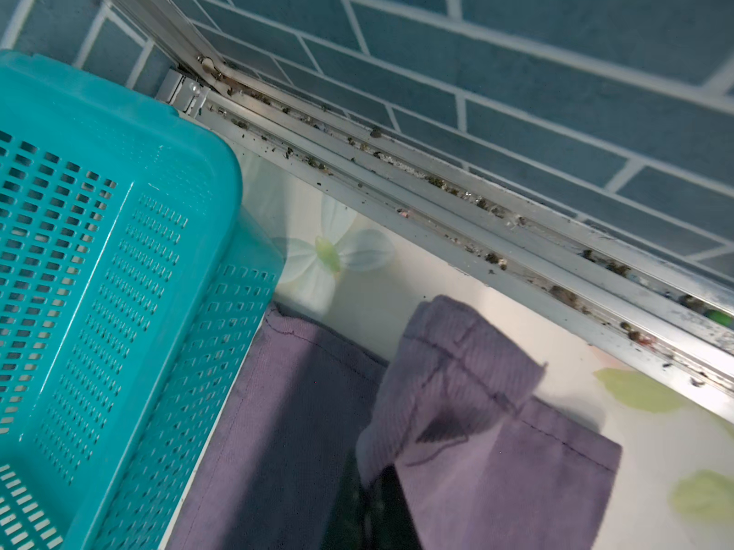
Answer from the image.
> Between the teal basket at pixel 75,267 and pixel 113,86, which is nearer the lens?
pixel 113,86
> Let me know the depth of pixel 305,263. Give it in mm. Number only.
242
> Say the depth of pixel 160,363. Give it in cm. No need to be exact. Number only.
13
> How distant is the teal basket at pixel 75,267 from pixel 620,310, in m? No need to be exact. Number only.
0.45
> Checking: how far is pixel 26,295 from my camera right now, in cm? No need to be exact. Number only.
27
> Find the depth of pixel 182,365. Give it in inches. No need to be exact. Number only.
6
